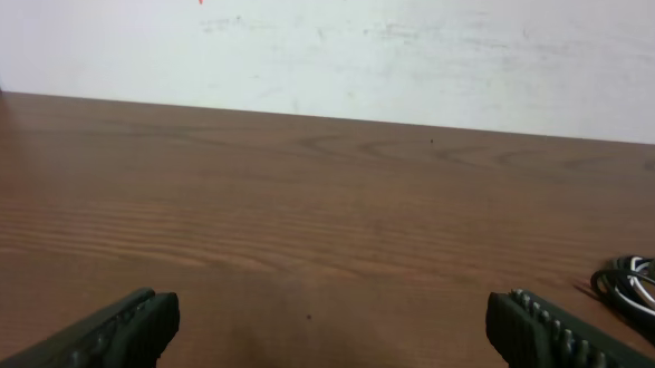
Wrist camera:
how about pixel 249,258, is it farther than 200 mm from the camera yes
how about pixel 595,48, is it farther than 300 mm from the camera yes
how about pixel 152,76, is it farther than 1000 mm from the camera no
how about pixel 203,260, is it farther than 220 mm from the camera yes
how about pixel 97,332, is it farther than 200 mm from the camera no
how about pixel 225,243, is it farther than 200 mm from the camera yes
